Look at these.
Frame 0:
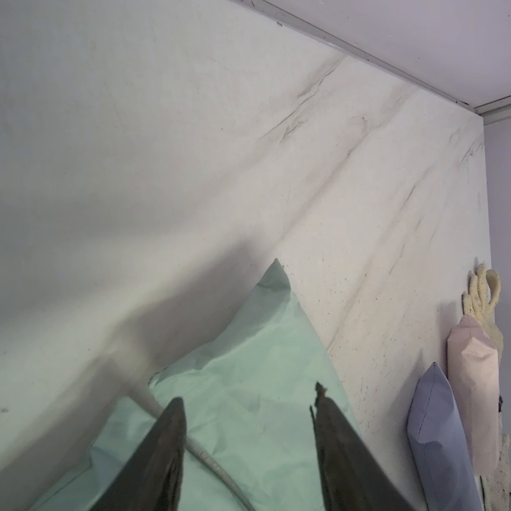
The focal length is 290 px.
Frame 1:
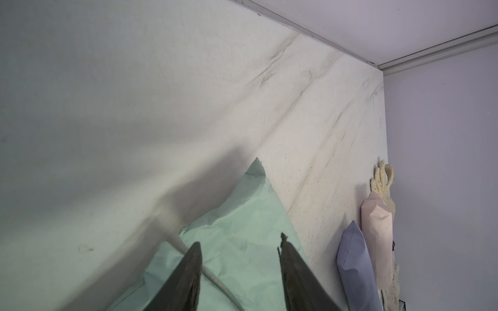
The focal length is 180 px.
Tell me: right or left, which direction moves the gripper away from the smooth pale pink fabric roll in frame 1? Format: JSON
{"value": "left"}
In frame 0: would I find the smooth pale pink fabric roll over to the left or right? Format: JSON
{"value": "right"}
